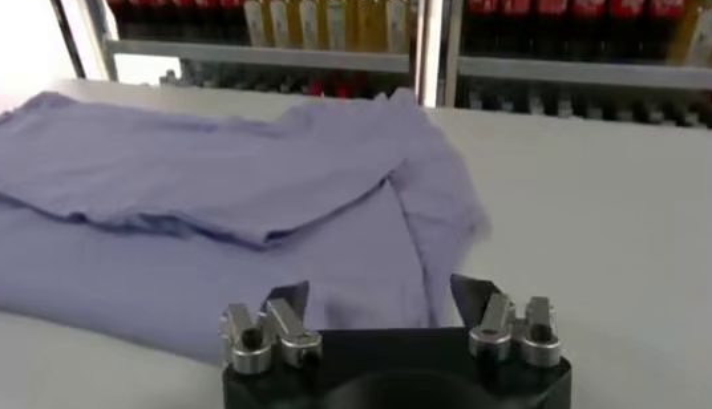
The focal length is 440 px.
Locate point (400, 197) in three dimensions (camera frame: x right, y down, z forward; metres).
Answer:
(0.037, -0.006, 0.367)

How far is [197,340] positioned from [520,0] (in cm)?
94.1

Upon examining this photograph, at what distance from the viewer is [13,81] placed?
2.252 feet

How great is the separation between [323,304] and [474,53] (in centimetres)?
87.2

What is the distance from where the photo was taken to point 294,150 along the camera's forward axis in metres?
0.446

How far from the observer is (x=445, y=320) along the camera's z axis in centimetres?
25.6

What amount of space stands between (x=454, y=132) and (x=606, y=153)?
0.149 metres

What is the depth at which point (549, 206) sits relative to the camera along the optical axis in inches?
13.47

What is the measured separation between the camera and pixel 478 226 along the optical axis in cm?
32.6

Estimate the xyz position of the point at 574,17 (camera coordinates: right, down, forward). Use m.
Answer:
(0.459, -0.392, 0.896)

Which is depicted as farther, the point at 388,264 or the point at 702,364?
the point at 388,264

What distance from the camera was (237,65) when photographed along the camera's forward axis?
4.670 ft

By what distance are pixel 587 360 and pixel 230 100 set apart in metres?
0.501

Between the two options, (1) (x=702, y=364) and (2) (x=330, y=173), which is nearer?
(1) (x=702, y=364)

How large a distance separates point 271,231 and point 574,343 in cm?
21.0

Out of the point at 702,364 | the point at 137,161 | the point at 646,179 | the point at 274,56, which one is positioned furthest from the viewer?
the point at 274,56

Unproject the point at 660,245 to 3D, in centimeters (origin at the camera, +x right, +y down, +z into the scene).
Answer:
(21.2, 2.8, 29.7)

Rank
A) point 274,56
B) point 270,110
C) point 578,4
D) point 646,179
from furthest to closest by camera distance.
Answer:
point 274,56, point 578,4, point 270,110, point 646,179

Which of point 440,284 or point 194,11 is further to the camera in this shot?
point 194,11

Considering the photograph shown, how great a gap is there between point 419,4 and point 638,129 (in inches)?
21.70

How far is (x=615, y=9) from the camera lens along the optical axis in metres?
0.862

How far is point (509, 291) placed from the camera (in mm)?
269

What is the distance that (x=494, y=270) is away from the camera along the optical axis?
285mm
